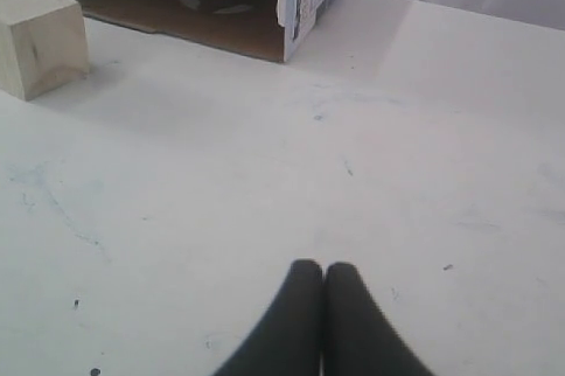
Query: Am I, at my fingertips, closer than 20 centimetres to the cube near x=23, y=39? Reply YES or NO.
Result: NO
